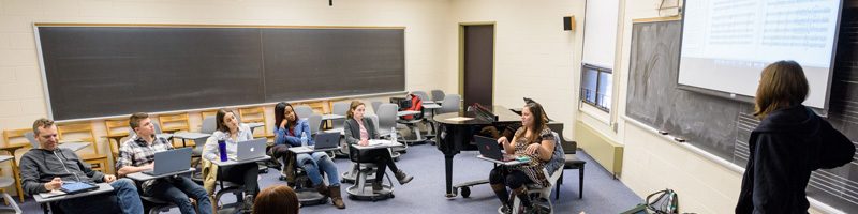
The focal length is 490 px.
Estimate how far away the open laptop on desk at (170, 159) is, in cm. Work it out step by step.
Endpoints: (147, 172), (190, 164)
Actual span ≈ 33.1 cm
Apparent span = √((190 - 147)² + (172 - 164)²) = 44 px
Depth = focal length · actual span / apparent span = 490 · 33.1 / 44 = 368.6 cm
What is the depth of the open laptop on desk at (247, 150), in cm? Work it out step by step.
Endpoints: (231, 159), (266, 152)
Actual span ≈ 30.2 cm
Apparent span = √((266 - 231)² + (159 - 152)²) = 36 px
Depth = focal length · actual span / apparent span = 490 · 30.2 / 36 = 411.1 cm
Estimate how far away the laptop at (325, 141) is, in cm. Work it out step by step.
Endpoints: (313, 140), (340, 140)
Actual span ≈ 25.7 cm
Apparent span = 340 - 313 = 27 px
Depth = focal length · actual span / apparent span = 490 · 25.7 / 27 = 466.4 cm
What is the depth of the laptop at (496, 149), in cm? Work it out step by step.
Endpoints: (474, 136), (513, 159)
Actual span ≈ 37.4 cm
Apparent span = √((513 - 474)² + (159 - 136)²) = 45 px
Depth = focal length · actual span / apparent span = 490 · 37.4 / 45 = 407.2 cm
